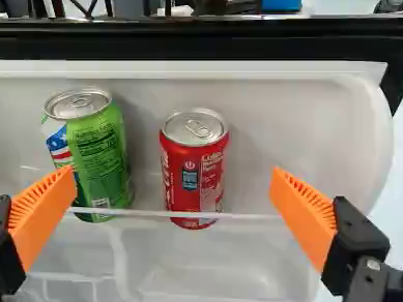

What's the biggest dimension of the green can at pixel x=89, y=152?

10.3 cm

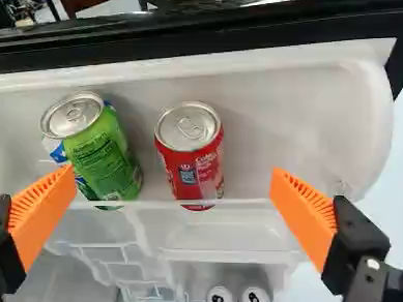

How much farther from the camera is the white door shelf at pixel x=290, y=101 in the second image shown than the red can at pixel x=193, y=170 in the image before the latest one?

3.0 cm

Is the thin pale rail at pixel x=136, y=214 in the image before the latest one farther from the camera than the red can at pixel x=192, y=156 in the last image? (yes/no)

yes

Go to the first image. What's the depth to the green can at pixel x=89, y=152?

19.0 cm

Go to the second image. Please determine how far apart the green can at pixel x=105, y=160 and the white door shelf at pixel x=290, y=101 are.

16.9 cm

